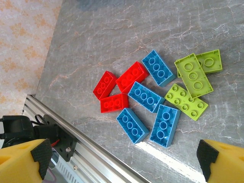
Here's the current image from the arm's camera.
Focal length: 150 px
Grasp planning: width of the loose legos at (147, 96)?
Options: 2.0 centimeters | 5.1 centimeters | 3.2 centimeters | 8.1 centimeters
3.2 centimeters
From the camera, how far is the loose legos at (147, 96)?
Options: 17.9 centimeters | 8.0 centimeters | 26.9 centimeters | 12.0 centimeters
26.9 centimeters
